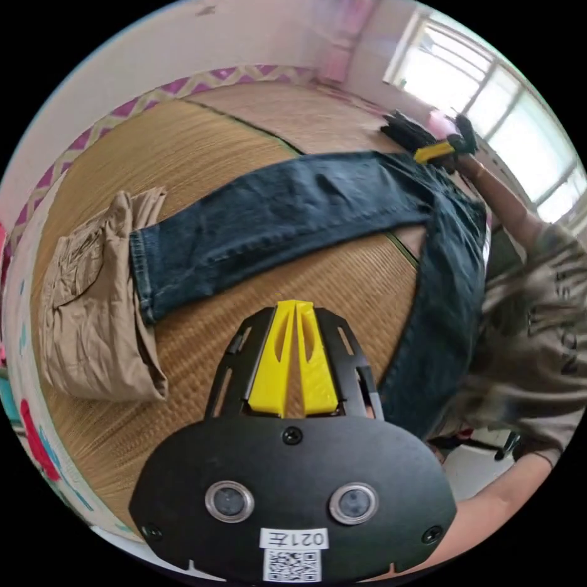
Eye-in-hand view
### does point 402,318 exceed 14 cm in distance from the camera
yes

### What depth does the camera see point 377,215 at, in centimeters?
It's 35.9 cm away.

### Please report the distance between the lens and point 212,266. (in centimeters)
That's 25.6 cm.

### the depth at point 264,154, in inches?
Depth: 15.4 in.

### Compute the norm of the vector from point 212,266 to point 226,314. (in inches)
Best guess: 3.0 in.

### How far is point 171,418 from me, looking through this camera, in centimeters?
19.2 cm.

